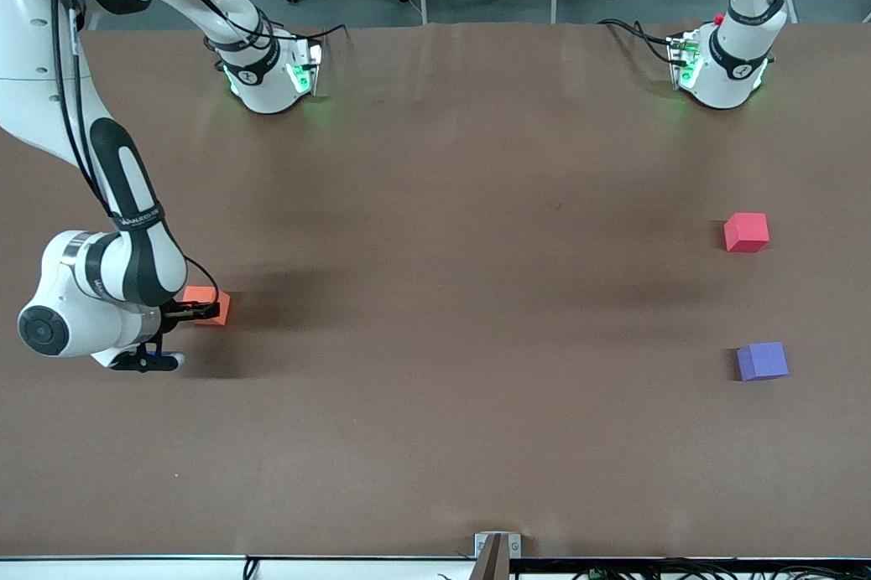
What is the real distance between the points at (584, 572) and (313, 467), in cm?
52.0
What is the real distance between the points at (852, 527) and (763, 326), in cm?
37.4
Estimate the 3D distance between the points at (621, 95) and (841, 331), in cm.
69.1
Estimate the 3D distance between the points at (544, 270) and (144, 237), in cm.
70.1
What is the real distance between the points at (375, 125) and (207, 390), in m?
0.670
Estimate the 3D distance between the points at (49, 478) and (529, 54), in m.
1.313
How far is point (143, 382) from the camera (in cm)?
107.4
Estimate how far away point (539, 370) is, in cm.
106.9
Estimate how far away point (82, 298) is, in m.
0.758
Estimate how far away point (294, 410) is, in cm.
105.1
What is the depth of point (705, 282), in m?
1.125
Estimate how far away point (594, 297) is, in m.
1.117
